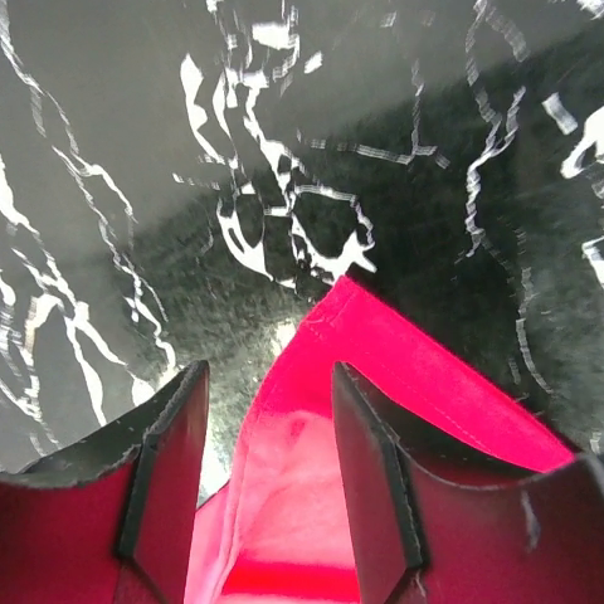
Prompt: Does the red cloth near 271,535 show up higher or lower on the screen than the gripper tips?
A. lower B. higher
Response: A.

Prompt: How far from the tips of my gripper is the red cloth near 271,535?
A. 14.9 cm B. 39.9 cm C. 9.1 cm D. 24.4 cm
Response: C.

